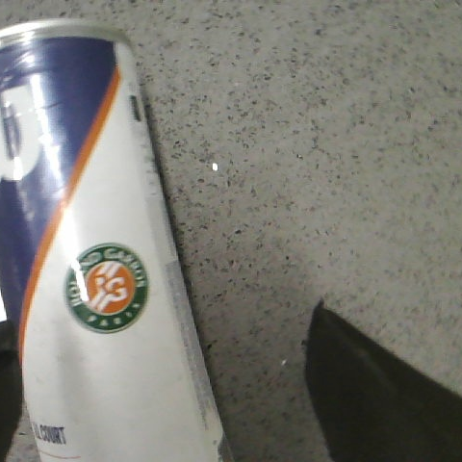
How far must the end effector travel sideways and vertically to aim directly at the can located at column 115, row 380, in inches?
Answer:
0.6 in to the left and 1.2 in down
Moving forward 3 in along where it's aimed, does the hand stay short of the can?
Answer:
no
